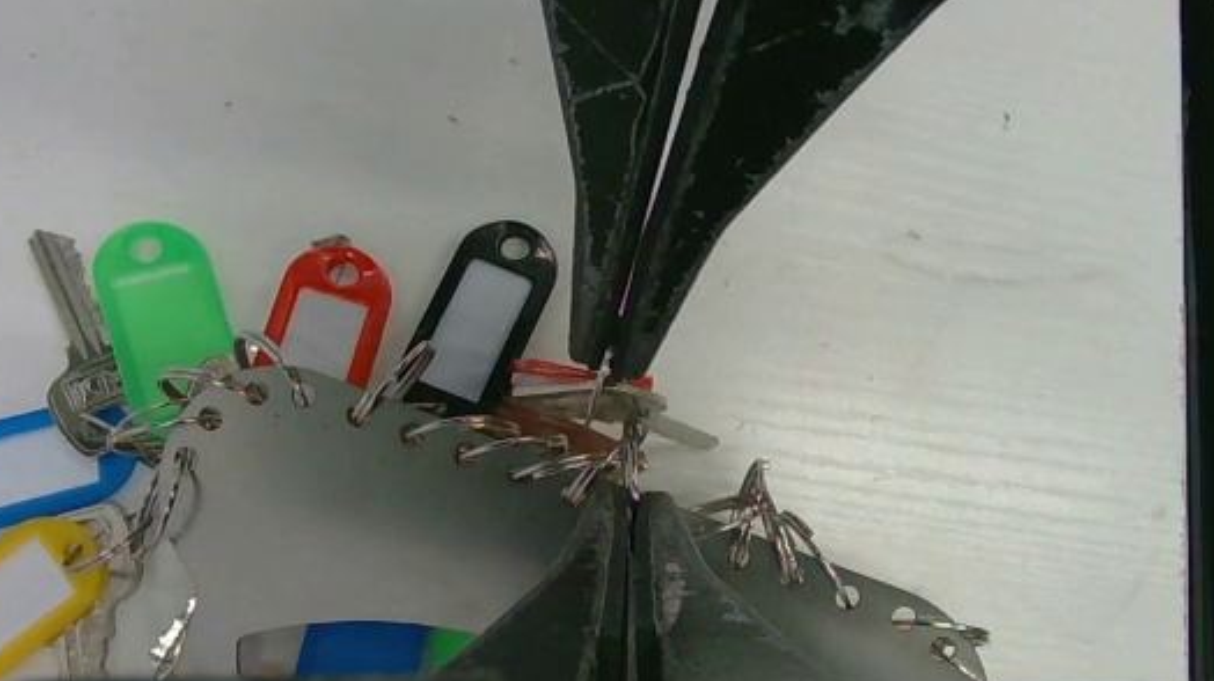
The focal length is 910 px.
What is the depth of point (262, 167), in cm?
19.8
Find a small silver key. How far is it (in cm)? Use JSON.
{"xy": [89, 385], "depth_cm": 18.0}
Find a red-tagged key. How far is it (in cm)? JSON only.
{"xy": [332, 309], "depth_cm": 18.7}
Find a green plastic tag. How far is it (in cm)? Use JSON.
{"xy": [161, 302], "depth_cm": 18.4}
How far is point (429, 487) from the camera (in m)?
0.155
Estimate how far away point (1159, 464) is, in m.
0.196
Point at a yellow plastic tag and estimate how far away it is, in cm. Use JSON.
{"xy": [12, 598], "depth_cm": 17.0}
